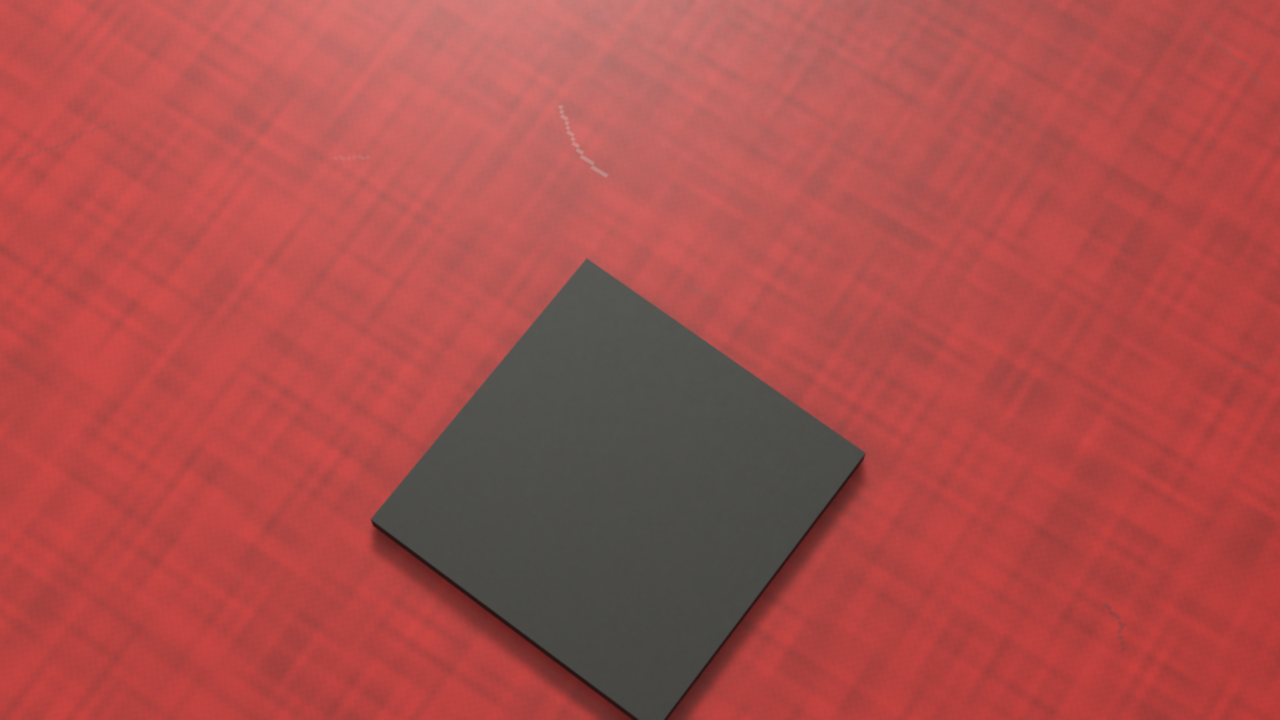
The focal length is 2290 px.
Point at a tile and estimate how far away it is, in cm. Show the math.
Location: (619, 493)
Edges: (481, 385), (760, 595)
Size in pixels = √((760 - 481)² + (595 - 385)²) = 349 px
Real size ≈ 5.7 cm
Distance from the camera = focal length · real size / size in pixels = 2290 · 5.7 / 349 = 37.4 cm
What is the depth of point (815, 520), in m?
0.368
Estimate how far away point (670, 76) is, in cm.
39.9
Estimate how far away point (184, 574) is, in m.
0.367
